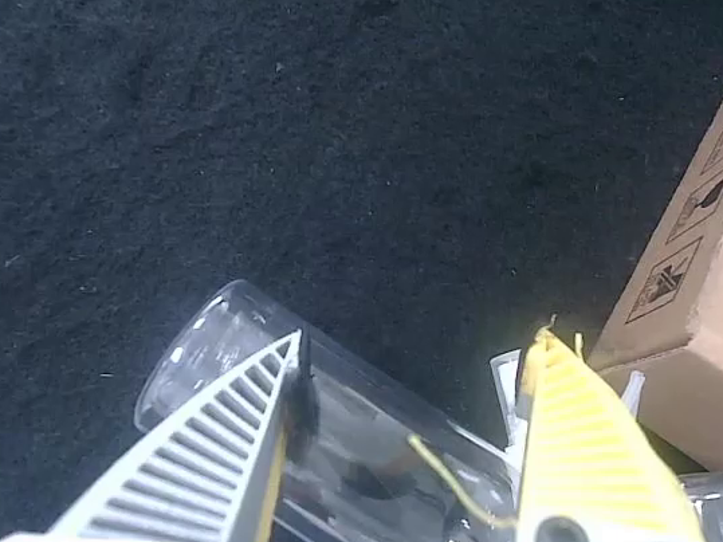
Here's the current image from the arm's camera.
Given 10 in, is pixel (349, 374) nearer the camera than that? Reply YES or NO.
YES
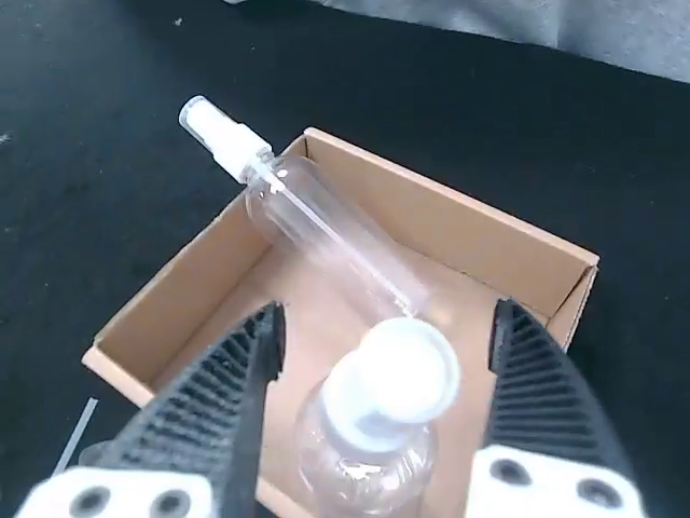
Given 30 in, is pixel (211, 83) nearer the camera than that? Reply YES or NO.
YES
